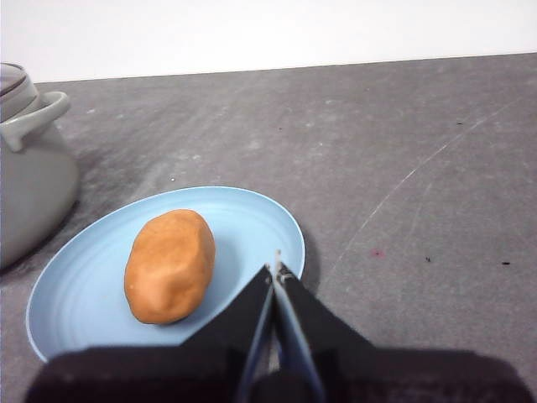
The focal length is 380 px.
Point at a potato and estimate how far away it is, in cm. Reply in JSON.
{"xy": [169, 264], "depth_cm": 23.3}
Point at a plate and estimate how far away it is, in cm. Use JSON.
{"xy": [83, 276], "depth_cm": 30.4}
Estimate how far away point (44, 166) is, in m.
0.331
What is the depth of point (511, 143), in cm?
41.1
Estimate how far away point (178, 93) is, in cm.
70.4
